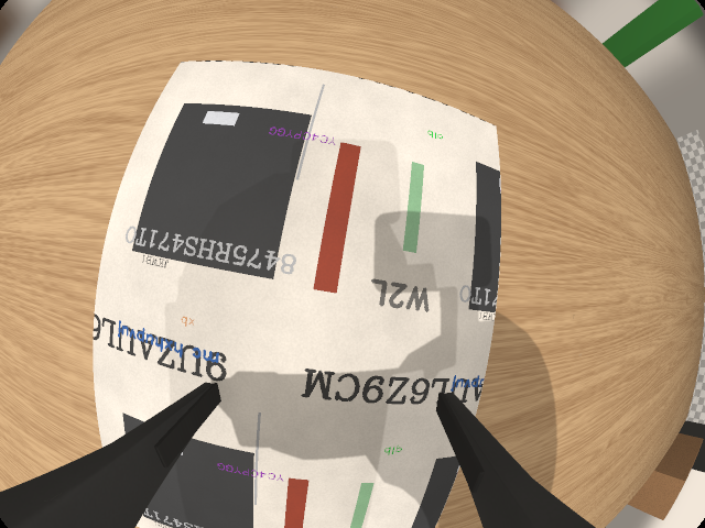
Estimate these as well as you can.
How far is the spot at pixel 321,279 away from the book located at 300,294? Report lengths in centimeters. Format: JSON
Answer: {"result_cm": 0.8}
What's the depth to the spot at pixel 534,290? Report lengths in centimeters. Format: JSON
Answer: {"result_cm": 13.6}
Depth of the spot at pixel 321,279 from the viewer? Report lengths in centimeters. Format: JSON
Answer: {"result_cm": 9.0}
